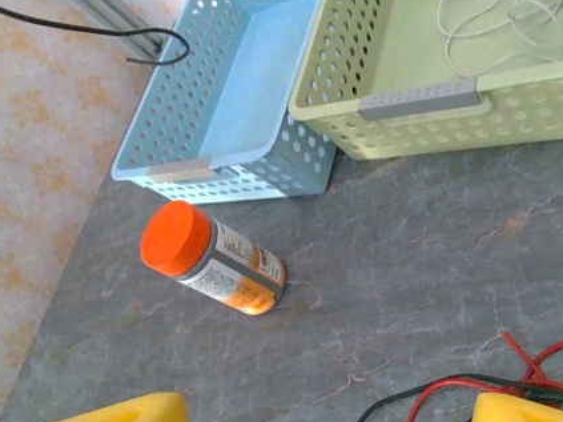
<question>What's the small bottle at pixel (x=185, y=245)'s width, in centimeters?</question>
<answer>5.0</answer>
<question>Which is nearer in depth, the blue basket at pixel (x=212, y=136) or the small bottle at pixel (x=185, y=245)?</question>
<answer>small bottle</answer>
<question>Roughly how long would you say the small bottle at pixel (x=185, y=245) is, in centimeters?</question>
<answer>11.5</answer>
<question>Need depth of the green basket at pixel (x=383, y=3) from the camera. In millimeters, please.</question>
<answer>487</answer>
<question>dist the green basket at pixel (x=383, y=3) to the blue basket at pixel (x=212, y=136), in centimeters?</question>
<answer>22.9</answer>
